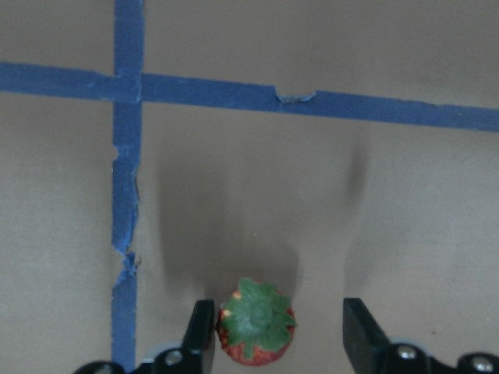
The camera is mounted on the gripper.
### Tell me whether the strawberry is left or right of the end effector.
Compared with the jaws, the strawberry is off to the left.

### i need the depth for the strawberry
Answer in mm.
The distance from the camera to the strawberry is 129 mm.

